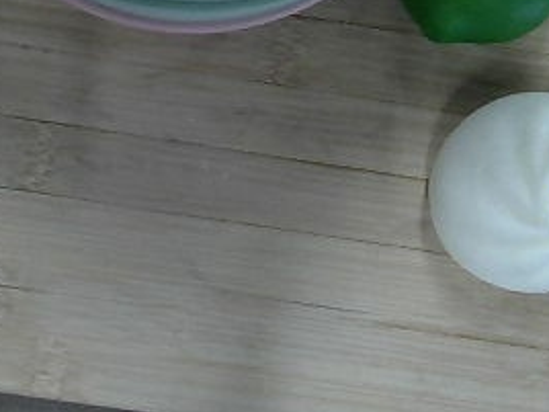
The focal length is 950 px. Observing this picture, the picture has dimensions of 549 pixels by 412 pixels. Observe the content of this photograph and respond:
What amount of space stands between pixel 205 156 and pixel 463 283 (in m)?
0.093

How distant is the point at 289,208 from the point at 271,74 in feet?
0.140

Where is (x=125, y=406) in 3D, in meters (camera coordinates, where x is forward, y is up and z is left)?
(0.298, -0.064, 0.047)

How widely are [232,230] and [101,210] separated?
1.66 inches

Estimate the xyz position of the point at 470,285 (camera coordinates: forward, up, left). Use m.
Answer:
(0.315, -0.026, -0.062)

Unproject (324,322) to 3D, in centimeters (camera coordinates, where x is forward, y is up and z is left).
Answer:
(30.7, -3.7, -1.6)

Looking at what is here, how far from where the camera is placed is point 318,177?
1.002 feet

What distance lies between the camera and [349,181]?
0.307 m

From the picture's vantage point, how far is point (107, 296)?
11.65 inches

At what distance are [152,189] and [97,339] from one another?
0.051 m

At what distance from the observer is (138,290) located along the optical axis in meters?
0.297

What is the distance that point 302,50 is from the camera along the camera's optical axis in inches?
11.95

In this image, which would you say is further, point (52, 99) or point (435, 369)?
point (435, 369)

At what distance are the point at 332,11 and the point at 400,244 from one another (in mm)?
77

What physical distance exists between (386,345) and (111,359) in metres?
0.088

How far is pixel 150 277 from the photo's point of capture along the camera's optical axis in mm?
298

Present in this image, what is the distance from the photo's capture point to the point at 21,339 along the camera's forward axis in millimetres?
292

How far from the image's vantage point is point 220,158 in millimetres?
300

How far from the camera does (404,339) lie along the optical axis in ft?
1.023
